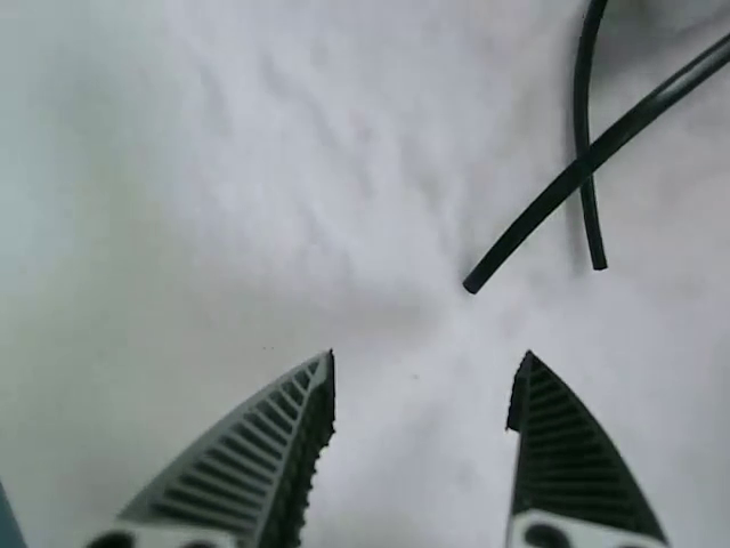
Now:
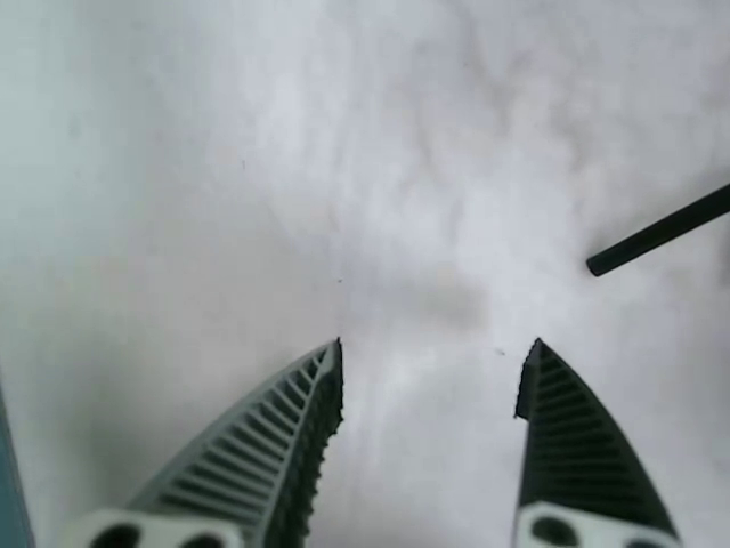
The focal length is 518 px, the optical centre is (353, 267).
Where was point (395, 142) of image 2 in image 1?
[273, 201]
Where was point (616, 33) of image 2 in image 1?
[426, 61]
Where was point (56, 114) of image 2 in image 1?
[0, 251]
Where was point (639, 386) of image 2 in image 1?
[539, 355]
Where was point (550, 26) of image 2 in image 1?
[369, 71]
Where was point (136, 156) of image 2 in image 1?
[71, 269]
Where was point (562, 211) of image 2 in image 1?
[428, 223]
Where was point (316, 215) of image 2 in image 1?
[228, 279]
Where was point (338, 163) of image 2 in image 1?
[233, 231]
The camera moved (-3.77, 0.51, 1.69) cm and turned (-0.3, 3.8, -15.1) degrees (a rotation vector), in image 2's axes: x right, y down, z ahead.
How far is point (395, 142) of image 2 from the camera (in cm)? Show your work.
Same point in image 1: (273, 201)
Lens distortion: small
Without the rotation = (273, 201) rotated by (0.3, -3.8, 15.1) degrees = (258, 174)
Shift in x = 258 - 395 = -137 px
Pixels from centre = 258 - 353 = -95 px
Depth = (focal length * move right - pixels from centre * move ahead) / shift = (518 * (-3.77) - (-95) * 1.69) / (-137) = (-1952.86 - (-160.55)) / (-137) = -1792.31 / (-137) = 13.1 cm
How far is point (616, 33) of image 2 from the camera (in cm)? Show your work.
Same point in image 1: (426, 61)
Lens distortion: small
Without the rotation = (426, 61) rotated by (0.3, -3.8, 15.1) degrees = (443, 82)
Shift in x = 443 - 616 = -173 px
Pixels from centre = 443 - 353 = 90 px
Depth = (focal length * move right - pixels from centre * move ahead) / shift = (518 * (-3.77) - 90 * 1.69) / (-173) = (-1952.86 - 152.1) / (-173) = -2104.96 / (-173) = 12.2 cm
